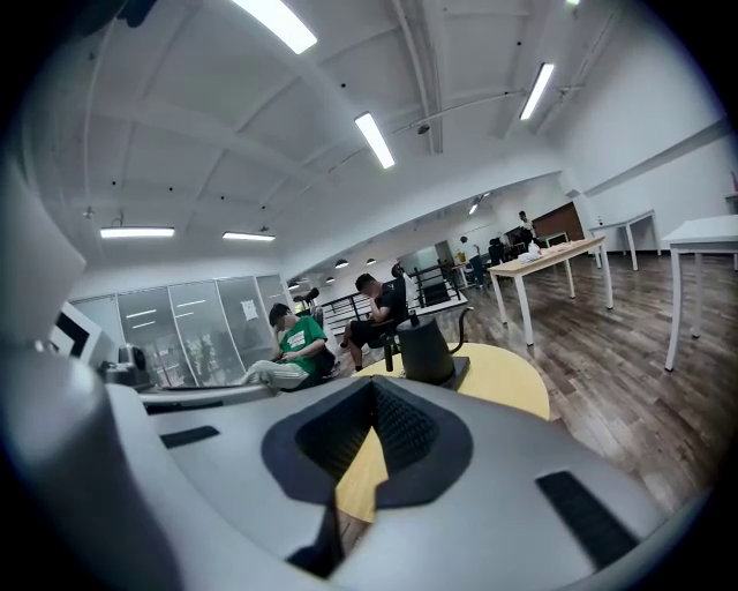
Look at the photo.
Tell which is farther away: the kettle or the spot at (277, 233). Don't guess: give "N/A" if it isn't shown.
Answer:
The spot at (277, 233).
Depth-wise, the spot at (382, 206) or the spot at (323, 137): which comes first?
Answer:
The spot at (323, 137).
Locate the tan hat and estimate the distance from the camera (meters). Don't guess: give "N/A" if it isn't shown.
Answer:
N/A
